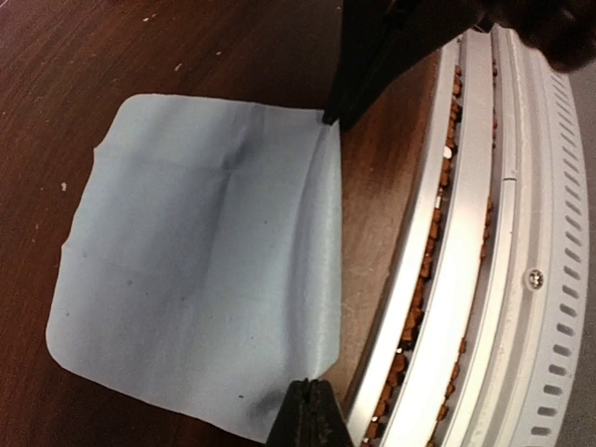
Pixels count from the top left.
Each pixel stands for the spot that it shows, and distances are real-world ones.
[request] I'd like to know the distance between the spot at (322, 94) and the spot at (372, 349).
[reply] 12.1 centimeters.
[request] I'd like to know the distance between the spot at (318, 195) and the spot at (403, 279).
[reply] 5.0 centimeters.
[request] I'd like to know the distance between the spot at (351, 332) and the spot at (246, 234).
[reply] 5.7 centimeters.
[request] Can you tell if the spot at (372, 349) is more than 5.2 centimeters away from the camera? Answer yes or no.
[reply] Yes.
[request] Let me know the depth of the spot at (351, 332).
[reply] 11.8 centimeters.
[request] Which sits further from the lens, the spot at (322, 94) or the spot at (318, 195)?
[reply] The spot at (322, 94).
